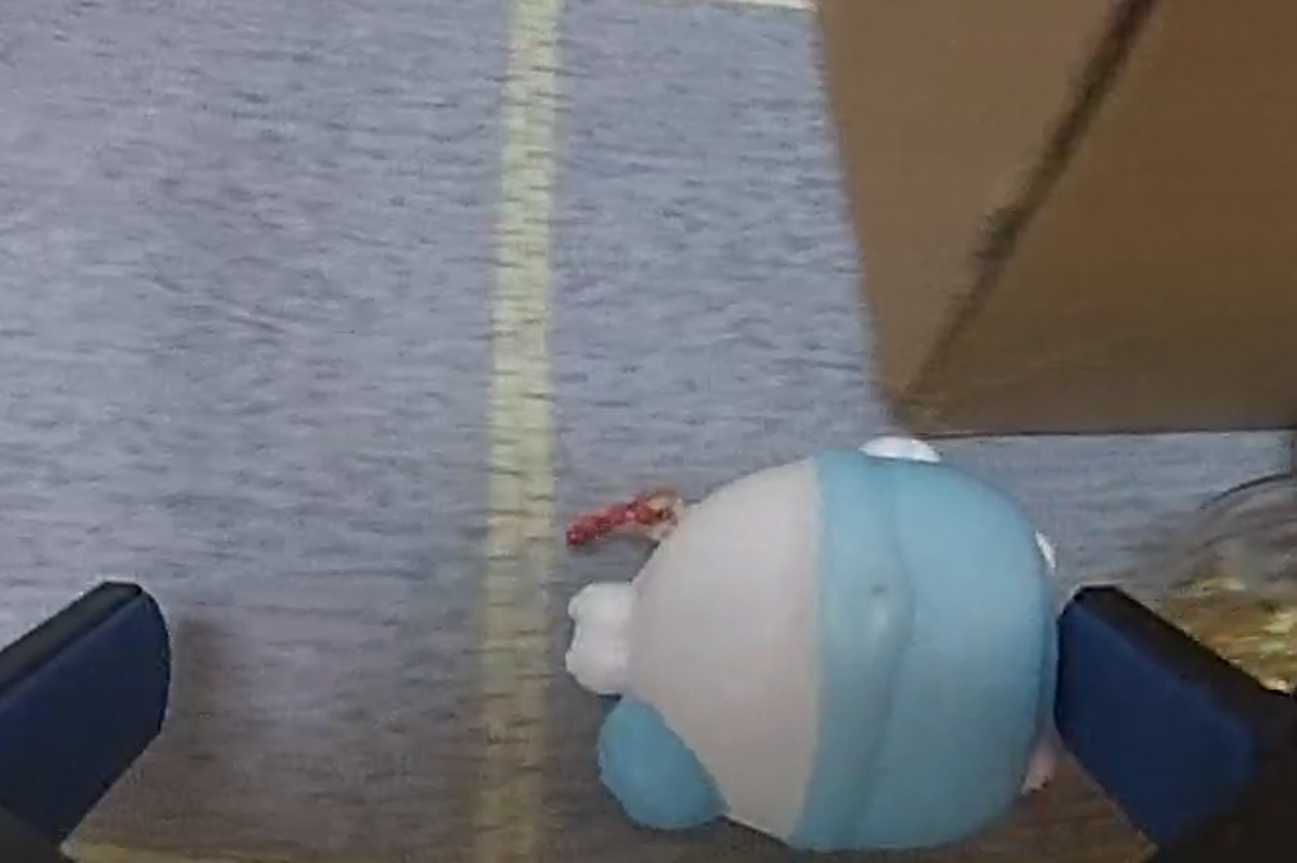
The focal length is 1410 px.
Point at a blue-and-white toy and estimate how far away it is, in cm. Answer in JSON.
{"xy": [830, 664], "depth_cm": 12.9}
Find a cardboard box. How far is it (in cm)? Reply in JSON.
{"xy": [1196, 129], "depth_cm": 13.5}
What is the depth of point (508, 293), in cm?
19.9
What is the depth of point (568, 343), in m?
0.196
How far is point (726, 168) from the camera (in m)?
0.218
